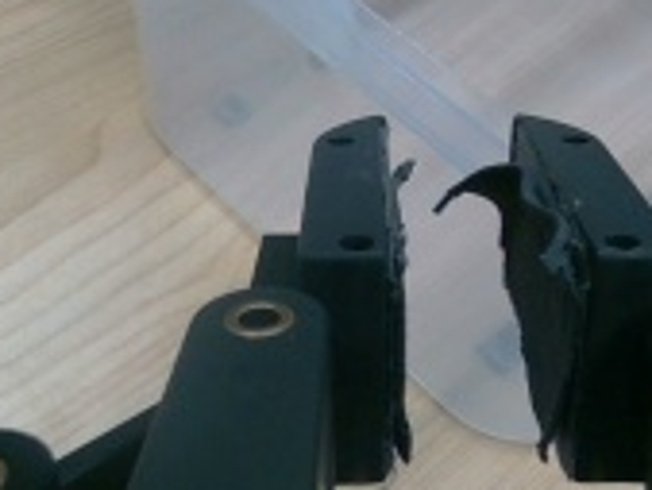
in the picture how much farther away the spot at x=48, y=75 is than the spot at x=611, y=283
(Unit: centimeters)
Answer: around 20.3 cm
What is the direct line distance between the spot at x=611, y=283 and the spot at x=194, y=13, in centimeters?
Answer: around 16.0 cm
How far is the spot at x=233, y=310 away from the spot at x=94, y=5, in centimeters?
Answer: around 25.5 cm
